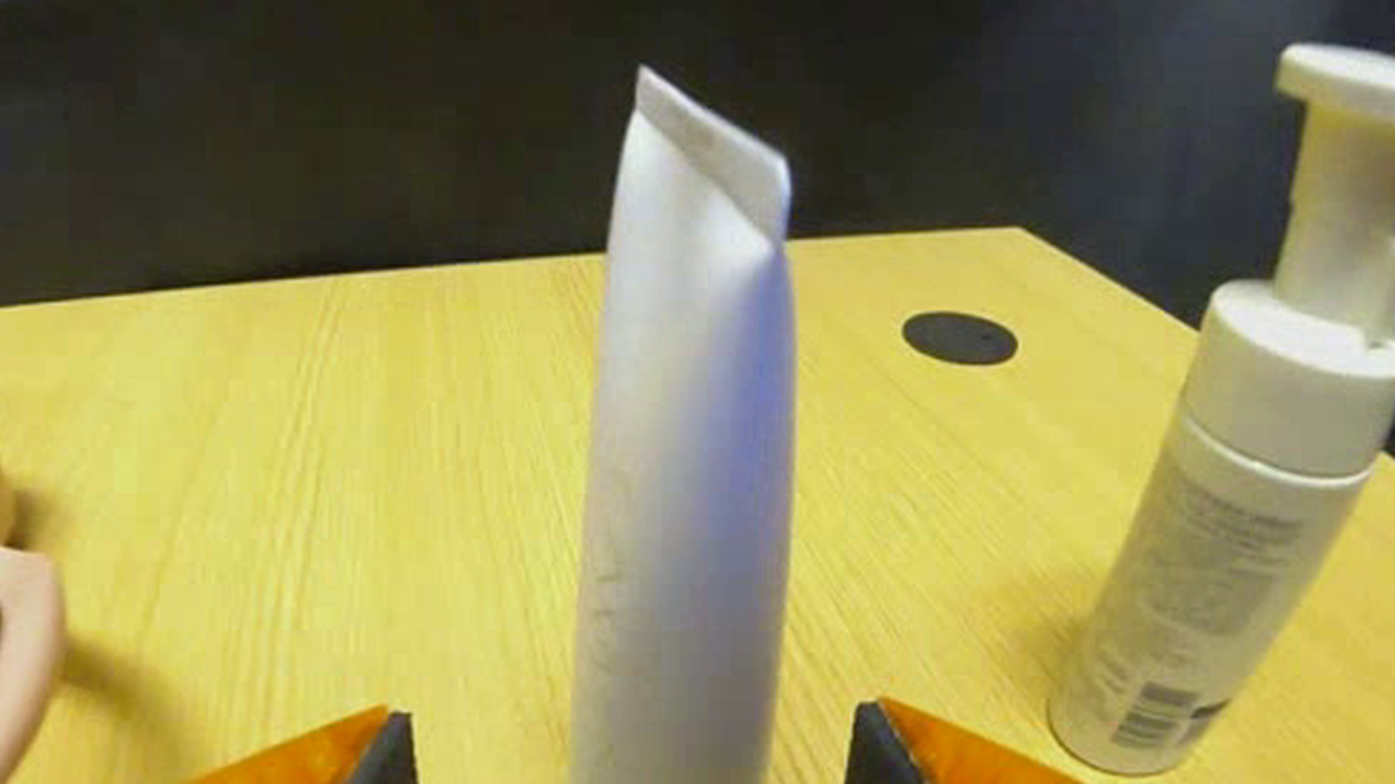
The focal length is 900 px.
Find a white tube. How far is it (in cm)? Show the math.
Position in the image: (680, 608)
Opposite edges: (589, 486), (791, 500)
Span in pixels = sqrt((791 - 589)**2 + (500 - 486)**2) = 202 px
Physical span ~ 2.6 cm
Distance from the camera = focal length * physical span / span in pixels = 900 * 2.6 / 202 = 11.6 cm
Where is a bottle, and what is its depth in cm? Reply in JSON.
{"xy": [1302, 343], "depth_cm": 13.0}
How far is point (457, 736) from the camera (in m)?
0.194
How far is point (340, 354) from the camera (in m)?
0.370
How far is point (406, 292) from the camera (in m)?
0.431
